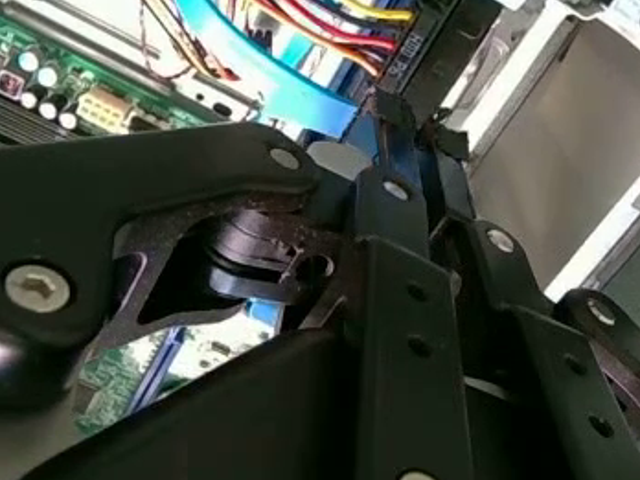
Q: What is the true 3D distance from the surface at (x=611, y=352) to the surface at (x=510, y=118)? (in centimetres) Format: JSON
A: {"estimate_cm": 24.0}
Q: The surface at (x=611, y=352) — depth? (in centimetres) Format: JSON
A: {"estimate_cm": 11.3}
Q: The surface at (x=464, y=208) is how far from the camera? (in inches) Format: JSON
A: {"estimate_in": 5.4}
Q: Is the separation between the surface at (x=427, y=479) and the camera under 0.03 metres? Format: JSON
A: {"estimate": false}
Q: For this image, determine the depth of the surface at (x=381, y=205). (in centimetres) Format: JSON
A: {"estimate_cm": 11.7}
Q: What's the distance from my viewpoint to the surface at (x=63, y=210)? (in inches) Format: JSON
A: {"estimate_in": 3.2}
